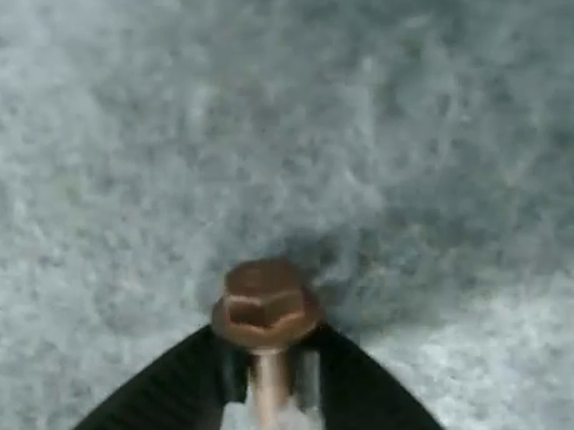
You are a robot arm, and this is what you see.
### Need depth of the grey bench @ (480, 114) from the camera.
9.7 cm

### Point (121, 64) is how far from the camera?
9.6 cm

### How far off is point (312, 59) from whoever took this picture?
9.4 cm

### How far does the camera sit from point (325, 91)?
9.6 cm

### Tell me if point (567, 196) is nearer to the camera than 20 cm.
yes

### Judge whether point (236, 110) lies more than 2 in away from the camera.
yes

